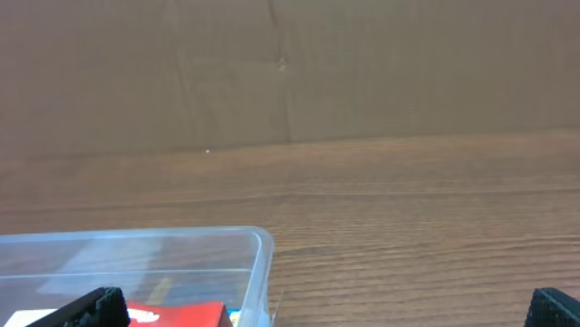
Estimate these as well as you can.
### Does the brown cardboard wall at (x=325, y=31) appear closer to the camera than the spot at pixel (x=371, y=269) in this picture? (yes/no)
No.

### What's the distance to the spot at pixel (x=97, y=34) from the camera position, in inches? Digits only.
24

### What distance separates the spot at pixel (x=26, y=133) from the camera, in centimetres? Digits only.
70

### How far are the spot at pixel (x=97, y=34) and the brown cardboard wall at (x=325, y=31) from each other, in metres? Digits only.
0.32

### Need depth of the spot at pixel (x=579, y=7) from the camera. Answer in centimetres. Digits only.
51

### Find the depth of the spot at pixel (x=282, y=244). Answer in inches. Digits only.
17

